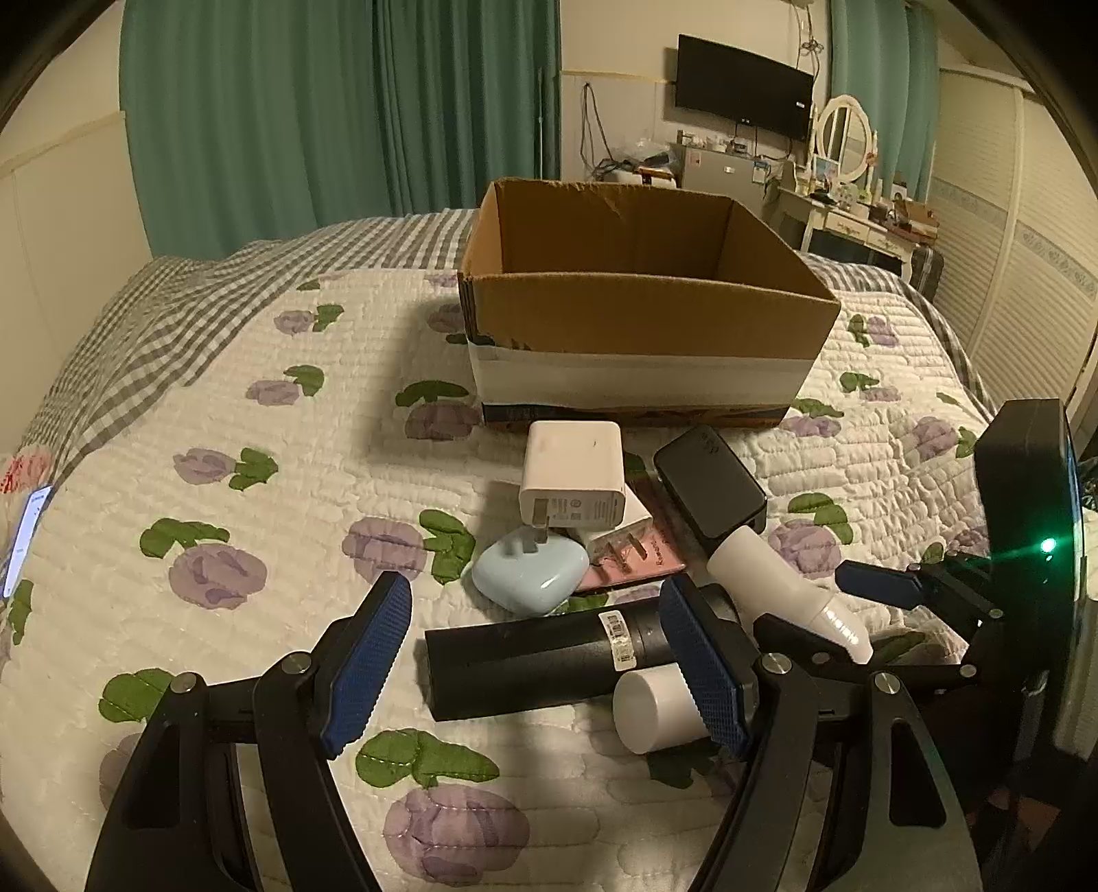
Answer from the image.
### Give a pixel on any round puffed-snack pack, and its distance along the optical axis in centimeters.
This photo doesn't show any round puffed-snack pack.

### At which pixel can you see a black tube, and how far away, in centimeters?
(543, 658), 16 centimetres

### Point to a smaller white bottle, then give the depth in centimeters.
(652, 707), 13 centimetres

### Locate an open cardboard box with one point.
(644, 322)

